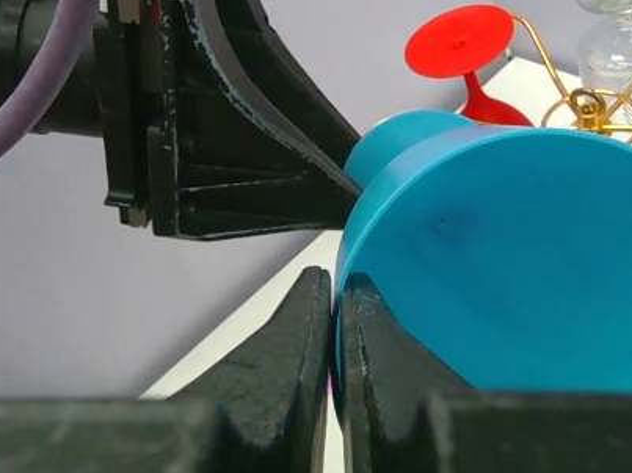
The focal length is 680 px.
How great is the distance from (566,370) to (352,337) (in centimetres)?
7.6

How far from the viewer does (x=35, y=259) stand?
2.218 ft

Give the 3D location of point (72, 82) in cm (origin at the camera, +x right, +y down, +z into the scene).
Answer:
(-8.4, -5.4, 23.6)

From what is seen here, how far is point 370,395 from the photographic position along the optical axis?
0.267ft

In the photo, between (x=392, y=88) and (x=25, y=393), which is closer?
(x=25, y=393)

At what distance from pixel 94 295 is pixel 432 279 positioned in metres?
0.628

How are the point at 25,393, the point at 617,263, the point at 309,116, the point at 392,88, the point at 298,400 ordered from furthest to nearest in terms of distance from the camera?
the point at 392,88 → the point at 25,393 → the point at 309,116 → the point at 617,263 → the point at 298,400

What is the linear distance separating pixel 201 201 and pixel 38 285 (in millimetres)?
493

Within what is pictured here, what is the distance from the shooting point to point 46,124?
0.253 meters

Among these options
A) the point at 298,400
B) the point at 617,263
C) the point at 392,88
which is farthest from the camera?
the point at 392,88

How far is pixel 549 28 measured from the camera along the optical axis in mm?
872

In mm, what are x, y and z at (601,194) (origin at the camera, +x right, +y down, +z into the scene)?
(63, -9, 146)

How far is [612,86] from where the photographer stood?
441mm

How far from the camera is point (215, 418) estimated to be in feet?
0.116

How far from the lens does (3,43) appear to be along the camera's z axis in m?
0.233

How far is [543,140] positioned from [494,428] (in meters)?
0.118

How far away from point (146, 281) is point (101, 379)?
127 mm

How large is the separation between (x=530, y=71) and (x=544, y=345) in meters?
0.841

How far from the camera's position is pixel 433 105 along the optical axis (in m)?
0.928

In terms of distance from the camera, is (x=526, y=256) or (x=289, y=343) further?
(x=526, y=256)

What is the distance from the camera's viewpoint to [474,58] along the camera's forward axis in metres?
0.428

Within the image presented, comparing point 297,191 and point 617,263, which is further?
point 297,191

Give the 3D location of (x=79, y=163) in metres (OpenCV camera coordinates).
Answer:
(-0.225, -0.070, 0.658)
